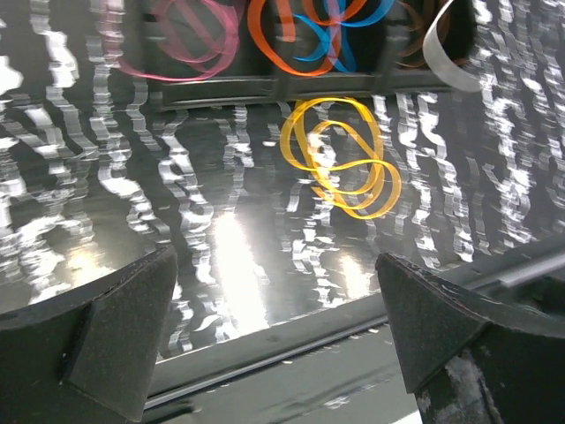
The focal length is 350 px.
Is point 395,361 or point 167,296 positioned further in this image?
point 395,361

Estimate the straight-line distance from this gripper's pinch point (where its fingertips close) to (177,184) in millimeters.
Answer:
230

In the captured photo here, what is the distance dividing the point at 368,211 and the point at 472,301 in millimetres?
334

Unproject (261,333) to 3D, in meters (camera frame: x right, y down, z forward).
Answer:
(-0.024, 0.128, 0.371)

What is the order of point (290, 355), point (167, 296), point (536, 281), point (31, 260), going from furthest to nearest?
point (536, 281)
point (290, 355)
point (31, 260)
point (167, 296)

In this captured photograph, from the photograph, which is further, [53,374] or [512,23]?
[512,23]

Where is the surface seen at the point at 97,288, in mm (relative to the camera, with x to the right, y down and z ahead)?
(-51, 20, 94)

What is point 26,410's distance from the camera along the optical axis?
0.208ft

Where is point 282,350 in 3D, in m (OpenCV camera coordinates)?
(-0.002, 0.149, 0.379)

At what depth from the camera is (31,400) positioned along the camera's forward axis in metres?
0.064

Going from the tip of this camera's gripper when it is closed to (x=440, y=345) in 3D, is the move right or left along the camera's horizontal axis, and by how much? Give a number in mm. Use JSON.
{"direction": "right", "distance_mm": 46}

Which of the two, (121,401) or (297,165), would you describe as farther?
(297,165)

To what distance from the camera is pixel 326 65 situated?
15.37 inches

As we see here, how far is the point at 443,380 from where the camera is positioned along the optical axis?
93 millimetres

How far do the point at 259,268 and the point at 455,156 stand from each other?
1.032ft

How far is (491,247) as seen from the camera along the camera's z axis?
1.595ft

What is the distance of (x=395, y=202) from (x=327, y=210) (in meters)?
0.096

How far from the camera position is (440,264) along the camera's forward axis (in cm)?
45.4

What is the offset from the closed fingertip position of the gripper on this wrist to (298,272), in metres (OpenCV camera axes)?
(0.019, 0.045, 0.237)

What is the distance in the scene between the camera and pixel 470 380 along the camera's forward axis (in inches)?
3.17

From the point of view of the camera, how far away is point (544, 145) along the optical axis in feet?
1.750

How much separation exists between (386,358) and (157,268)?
373 millimetres

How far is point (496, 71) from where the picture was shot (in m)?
0.507

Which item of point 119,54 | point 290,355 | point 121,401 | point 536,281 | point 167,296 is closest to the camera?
point 121,401

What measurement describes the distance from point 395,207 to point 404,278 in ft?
1.076

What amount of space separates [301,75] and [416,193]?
0.217 meters

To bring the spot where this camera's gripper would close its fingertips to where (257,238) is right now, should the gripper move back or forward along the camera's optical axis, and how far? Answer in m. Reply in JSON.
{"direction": "forward", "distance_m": 0.223}
